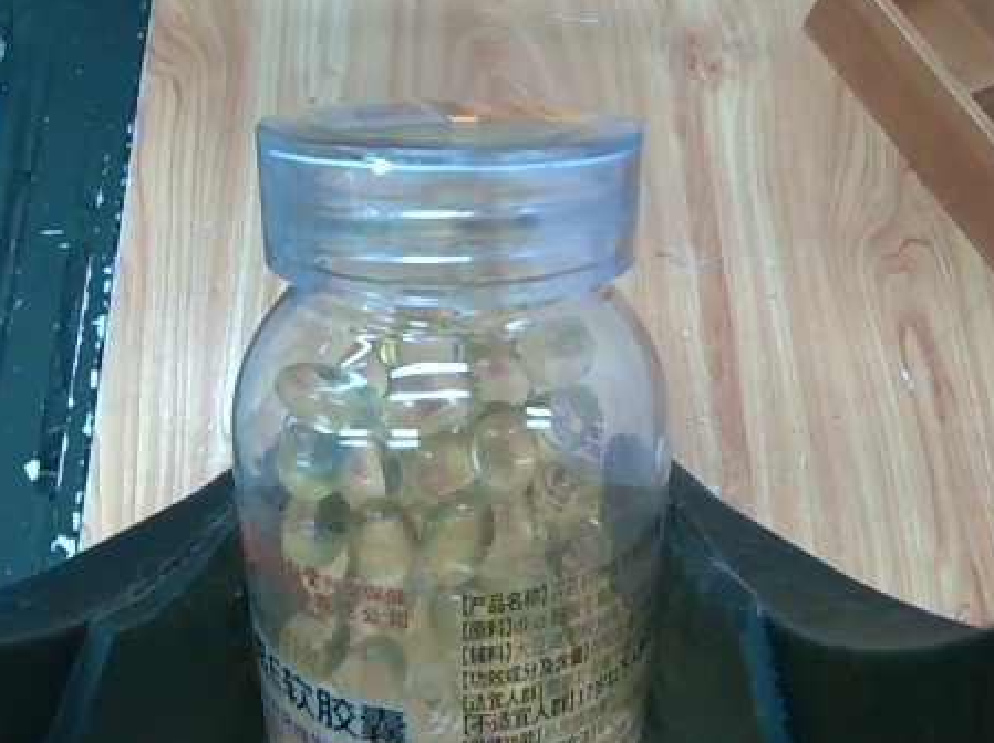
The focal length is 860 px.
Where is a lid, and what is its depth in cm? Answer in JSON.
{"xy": [432, 202], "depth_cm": 7.4}
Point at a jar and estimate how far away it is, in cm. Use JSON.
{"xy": [452, 461], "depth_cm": 7.8}
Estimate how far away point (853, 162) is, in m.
0.423
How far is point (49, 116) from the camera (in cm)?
39.2
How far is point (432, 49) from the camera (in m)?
0.424
